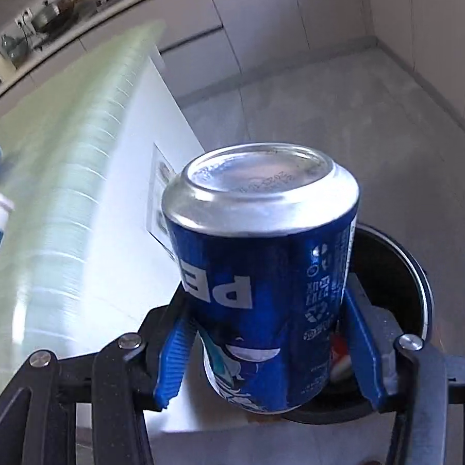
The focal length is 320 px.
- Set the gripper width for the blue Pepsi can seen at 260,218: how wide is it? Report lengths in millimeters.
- About 51 mm.
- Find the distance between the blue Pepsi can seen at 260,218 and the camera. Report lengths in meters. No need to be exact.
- About 0.08 m.
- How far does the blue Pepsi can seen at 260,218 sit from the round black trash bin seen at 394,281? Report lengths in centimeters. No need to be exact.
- About 33 cm.
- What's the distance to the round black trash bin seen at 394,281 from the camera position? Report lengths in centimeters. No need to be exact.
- About 35 cm.
